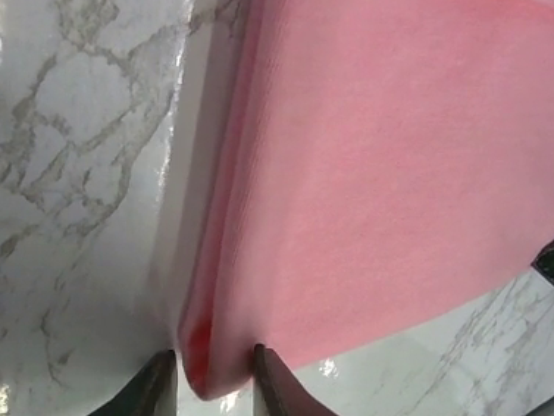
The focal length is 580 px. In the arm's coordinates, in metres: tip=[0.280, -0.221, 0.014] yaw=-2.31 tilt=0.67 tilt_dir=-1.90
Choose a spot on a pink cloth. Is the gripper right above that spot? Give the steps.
Pink cloth: at (448, 97)
Where the gripper would land: (206, 359)
Offset right in the image ≈ 0.082 m
Offset up in the image ≈ 0.054 m
Image right, in the arm's axes = (cos(yaw), sin(yaw)) = (cos(-2.31), sin(-2.31)) = (-0.674, -0.739)
Image up, in the arm's axes = (-sin(yaw), cos(yaw)) = (0.739, -0.674)
Move = offset right * image right + offset up * image up = 0.082 * (-0.674, -0.739) + 0.054 * (0.739, -0.674) = (-0.015, -0.097) m
Target = tip + move = (0.280, -0.221) + (-0.015, -0.097) = (0.265, -0.318) m
Distance to move = sqrt((-0.015)^2 + (-0.097)^2) = 0.098 m
Lined up (within 0.02 m)? 0.098 >= 0.02, so no
